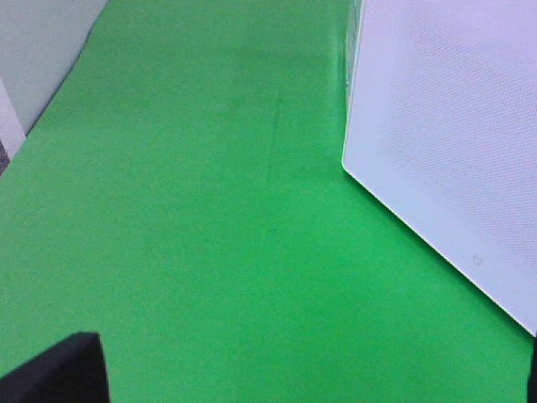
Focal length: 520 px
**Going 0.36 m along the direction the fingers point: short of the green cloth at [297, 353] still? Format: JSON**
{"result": false}

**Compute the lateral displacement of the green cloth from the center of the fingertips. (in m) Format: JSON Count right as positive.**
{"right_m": -0.014}

